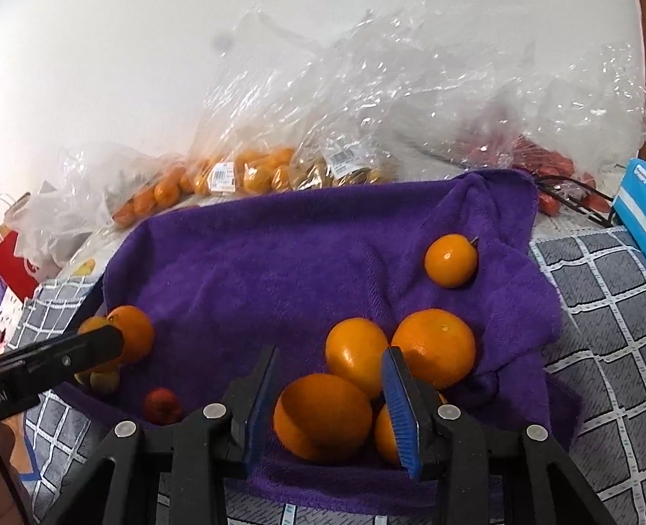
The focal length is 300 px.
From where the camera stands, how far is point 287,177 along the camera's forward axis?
327 mm

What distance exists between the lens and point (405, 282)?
0.612 feet

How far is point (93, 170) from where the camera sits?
0.952 ft

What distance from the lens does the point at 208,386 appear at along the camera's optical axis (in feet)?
0.535

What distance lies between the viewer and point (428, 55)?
18.9cm

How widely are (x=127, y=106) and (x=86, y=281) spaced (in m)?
0.318

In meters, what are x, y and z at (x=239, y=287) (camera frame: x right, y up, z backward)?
(-0.064, -0.019, -0.225)

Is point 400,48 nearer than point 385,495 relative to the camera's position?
No

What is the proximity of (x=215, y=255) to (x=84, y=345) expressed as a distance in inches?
6.30

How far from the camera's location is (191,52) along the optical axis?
0.338 meters

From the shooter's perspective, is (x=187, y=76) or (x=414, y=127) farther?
(x=187, y=76)

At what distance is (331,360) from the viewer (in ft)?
0.460

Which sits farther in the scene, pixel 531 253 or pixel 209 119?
pixel 209 119

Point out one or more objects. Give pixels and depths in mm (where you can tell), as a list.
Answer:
- small orange [451,260]: 166 mm
- grey checked cloth [620,409]

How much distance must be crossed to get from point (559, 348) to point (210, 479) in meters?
0.171

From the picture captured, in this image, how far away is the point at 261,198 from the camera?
0.260 meters

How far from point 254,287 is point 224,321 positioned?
3.6cm

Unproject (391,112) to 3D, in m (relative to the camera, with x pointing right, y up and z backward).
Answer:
(0.060, 0.134, -0.241)
